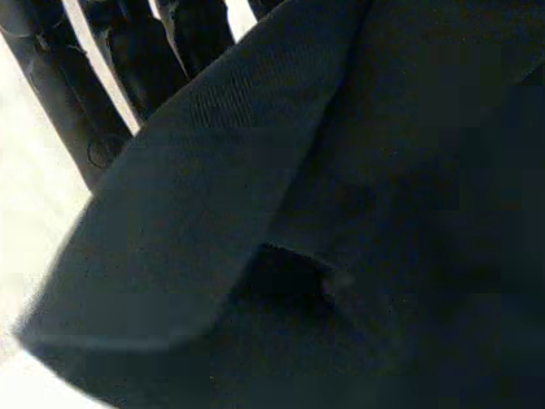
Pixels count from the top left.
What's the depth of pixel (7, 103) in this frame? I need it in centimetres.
Somewhere near 52.0 cm.

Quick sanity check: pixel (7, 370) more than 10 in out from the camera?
Yep.

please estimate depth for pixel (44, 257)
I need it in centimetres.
Close to 55.1 cm.

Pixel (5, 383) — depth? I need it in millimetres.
460 mm.

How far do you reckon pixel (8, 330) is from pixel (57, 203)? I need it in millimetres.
About 144 mm.

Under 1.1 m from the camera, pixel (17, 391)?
Yep.

